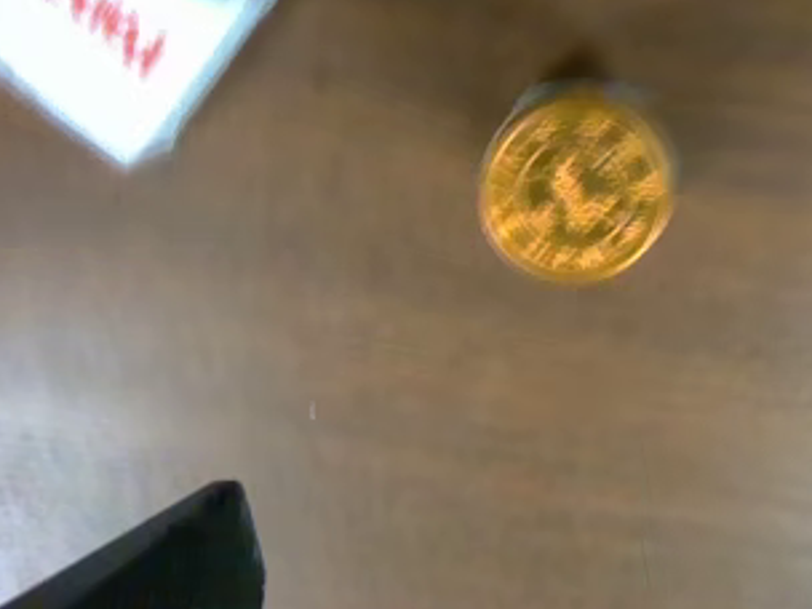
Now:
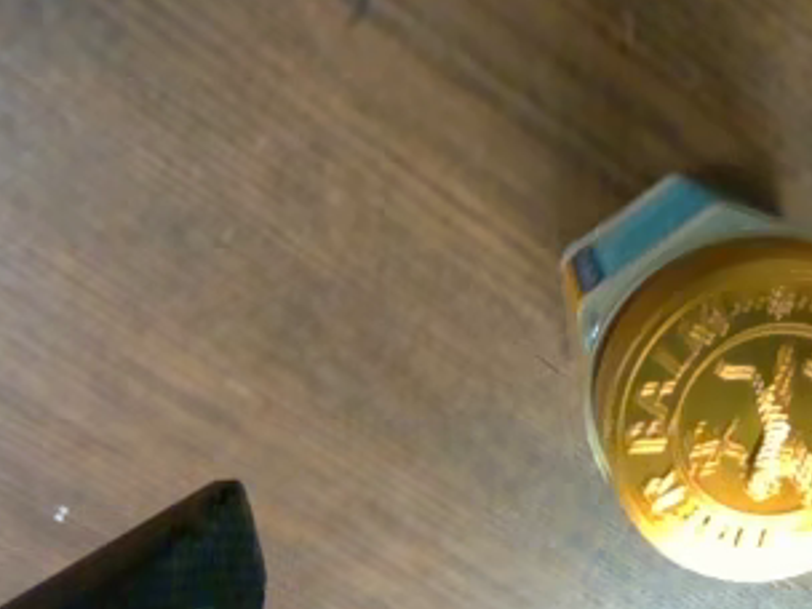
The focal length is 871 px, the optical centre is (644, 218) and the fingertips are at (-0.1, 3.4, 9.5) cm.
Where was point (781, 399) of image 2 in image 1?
[565, 181]
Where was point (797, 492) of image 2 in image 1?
[600, 224]
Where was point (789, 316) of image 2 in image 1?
[551, 137]
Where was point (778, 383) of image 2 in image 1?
[559, 174]
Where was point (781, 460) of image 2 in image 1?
[581, 212]
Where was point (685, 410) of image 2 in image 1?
[521, 204]
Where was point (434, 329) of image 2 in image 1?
[448, 238]
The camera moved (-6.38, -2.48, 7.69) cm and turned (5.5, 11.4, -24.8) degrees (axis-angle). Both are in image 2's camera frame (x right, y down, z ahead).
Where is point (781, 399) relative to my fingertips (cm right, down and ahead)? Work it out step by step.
Same point in image 1: (565, 181)
Lens distortion: small
Corrected for the turn = (565, 181) rotated by (-5.5, -11.4, 24.8) degrees = (396, 194)
Disparity in x = 396 - 781 = -385 px
Pixels from centre = 396 - 644 = -248 px
Depth = (focal length * move right - pixels from centre * move ahead) / disparity = (871 * (-6.38) - (-248) * 7.69) / (-385) = (-5556.98 - (-1907.12)) / (-385) = -3649.86 / (-385) = 9.5 cm
Right of the camera = (x - centre x) * depth / focal length = (781 - 644) * 9.5 / 871 = 1.5 cm
Down from the camera = (y - centre y) * depth / focal length = (399 - 218) * 9.5 / 871 = 2.0 cm
Offset = (right, down, depth) - fingertips = (1.5, 2.0, 9.5) - (-0.1, 3.4, 9.5) = (1.6, -1.4, 0.0) cm
Would closing now pinch that exact spot? maybe
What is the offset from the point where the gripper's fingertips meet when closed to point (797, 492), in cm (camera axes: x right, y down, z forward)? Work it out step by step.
Same point in image 1: (600, 224)
Lens distortion: small
Corrected for the turn = (600, 224) rotated by (-5.5, -11.4, 24.8) degrees = (410, 249)
Disparity in x = 410 - 797 = -387 px
Pixels from centre = 410 - 644 = -234 px
Depth = (focal length * move right - pixels from centre * move ahead) / disparity = (871 * (-6.38) - (-234) * 7.69) / (-387) = (-5556.98 - (-1799.46)) / (-387) = -3757.52 / (-387) = 9.7 cm
Right of the camera = (x - centre x) * depth / focal length = (797 - 644) * 9.7 / 871 = 1.7 cm
Down from the camera = (y - centre y) * depth / focal length = (492 - 218) * 9.7 / 871 = 3.1 cm
Offset = (right, down, depth) - fingertips = (1.7, 3.1, 9.7) - (-0.1, 3.4, 9.5) = (1.8, -0.3, 0.2) cm
Would closing now pinch that exact spot? yes
